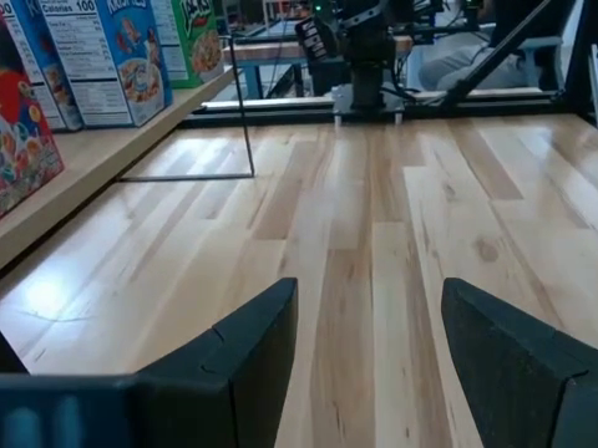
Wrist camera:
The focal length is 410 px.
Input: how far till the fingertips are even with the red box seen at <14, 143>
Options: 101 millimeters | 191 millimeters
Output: 101 millimeters
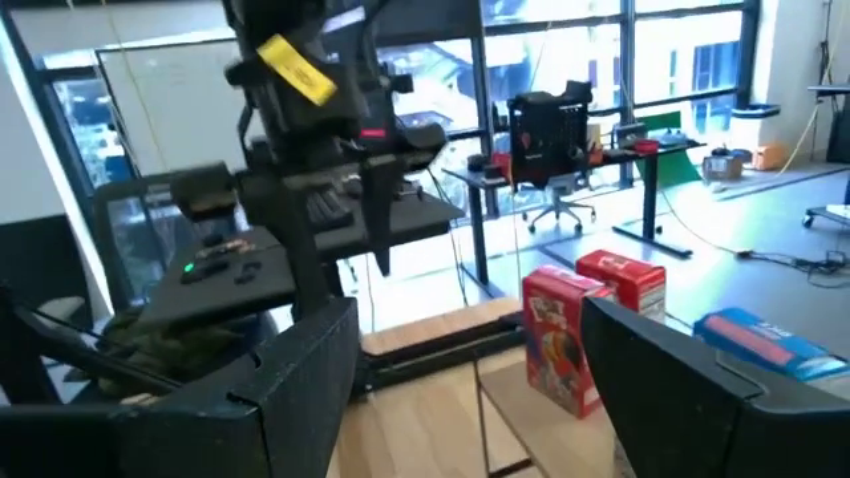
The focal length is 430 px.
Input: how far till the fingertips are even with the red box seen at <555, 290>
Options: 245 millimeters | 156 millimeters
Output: 245 millimeters
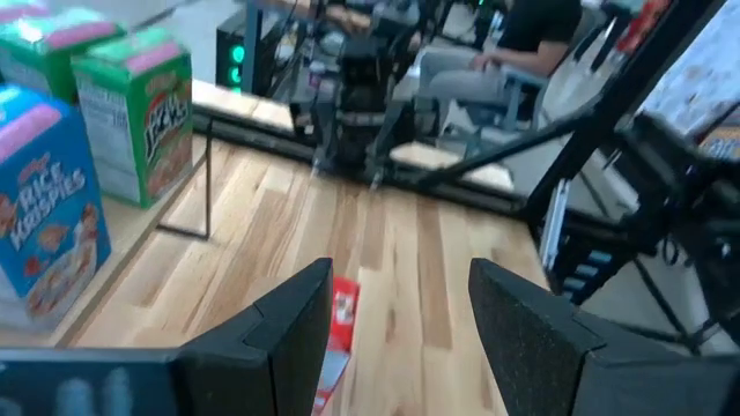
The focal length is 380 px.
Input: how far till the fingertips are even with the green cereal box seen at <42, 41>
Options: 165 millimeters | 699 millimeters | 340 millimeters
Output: 165 millimeters
